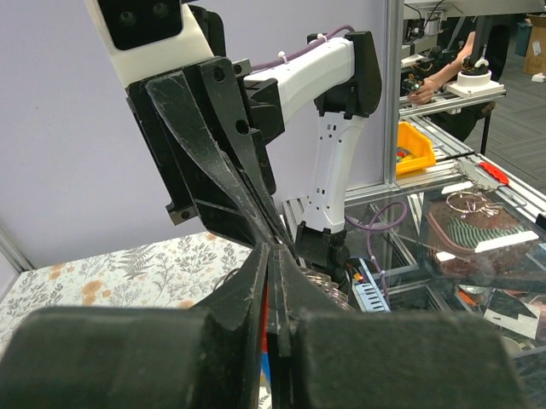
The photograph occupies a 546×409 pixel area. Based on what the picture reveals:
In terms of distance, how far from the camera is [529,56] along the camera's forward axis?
3388 millimetres

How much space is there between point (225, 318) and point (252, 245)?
129mm

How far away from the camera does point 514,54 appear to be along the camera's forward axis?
397.0 cm

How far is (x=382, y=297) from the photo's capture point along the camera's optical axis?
0.612 meters

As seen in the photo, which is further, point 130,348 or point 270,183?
point 270,183

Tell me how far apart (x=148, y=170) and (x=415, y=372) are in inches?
33.58

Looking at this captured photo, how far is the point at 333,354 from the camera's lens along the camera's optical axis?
0.031 m

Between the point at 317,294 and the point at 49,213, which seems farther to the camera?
the point at 49,213

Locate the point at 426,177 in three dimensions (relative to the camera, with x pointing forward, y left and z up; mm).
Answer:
(908, -417, 87)

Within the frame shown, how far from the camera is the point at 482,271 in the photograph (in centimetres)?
62.4

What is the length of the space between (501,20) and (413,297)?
114.8 centimetres

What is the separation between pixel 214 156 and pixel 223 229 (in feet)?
0.168

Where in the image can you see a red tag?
(264,313)

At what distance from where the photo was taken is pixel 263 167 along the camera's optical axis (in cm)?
23.3

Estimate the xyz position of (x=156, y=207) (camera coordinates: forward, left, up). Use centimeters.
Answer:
(86.9, 31.1, 0.5)

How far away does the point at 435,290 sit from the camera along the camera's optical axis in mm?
608

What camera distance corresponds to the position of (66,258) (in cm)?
91.5

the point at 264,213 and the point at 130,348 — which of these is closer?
the point at 130,348
